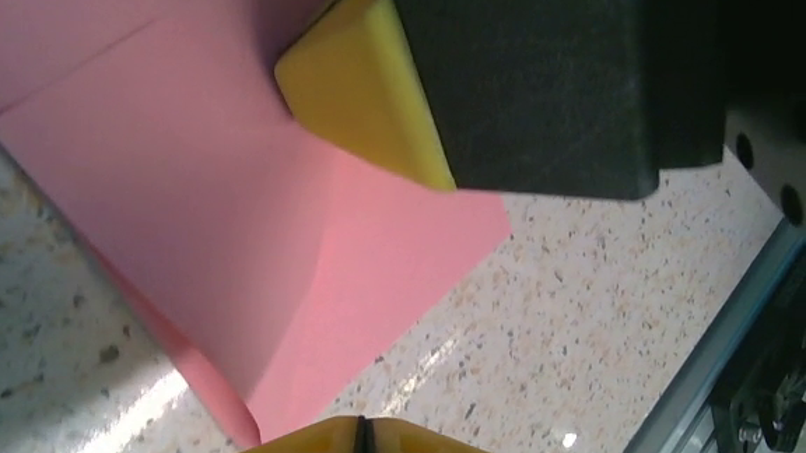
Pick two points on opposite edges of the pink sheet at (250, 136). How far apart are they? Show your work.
Physical span ≈ 9.3 cm
Endpoints: (180, 3), (370, 361)
Span in pixels = √((370 − 180)² + (361 − 3)²) = 405 px
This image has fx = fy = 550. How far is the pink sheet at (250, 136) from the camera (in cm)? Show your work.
Depth = focal length × physical span ÷ span in pixels = 550 × 9.3 ÷ 405 = 12.6 cm
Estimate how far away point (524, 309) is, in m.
0.177
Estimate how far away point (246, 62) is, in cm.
10.8
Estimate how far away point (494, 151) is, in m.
0.089
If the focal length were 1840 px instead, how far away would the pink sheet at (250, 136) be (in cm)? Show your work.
Depth = focal length × physical span ÷ span in pixels = 1840 × 9.3 ÷ 405 = 42.3 cm
